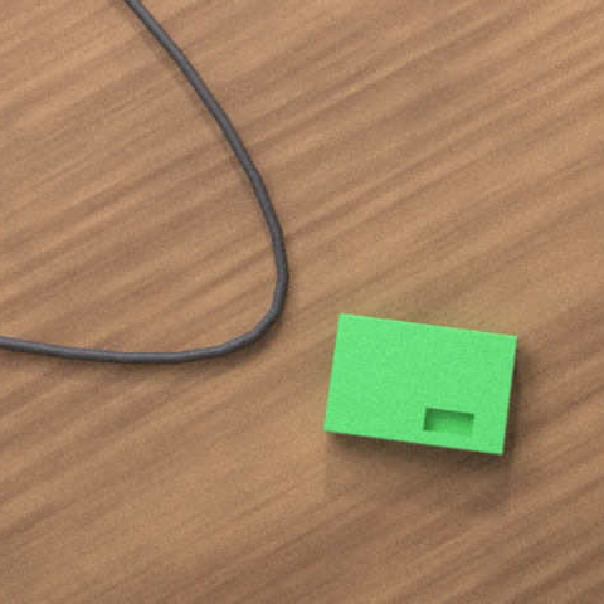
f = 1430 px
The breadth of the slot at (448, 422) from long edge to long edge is 9 mm.
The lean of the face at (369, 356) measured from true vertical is 90 deg.
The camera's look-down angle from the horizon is 82 deg.
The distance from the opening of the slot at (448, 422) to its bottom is 5 mm.
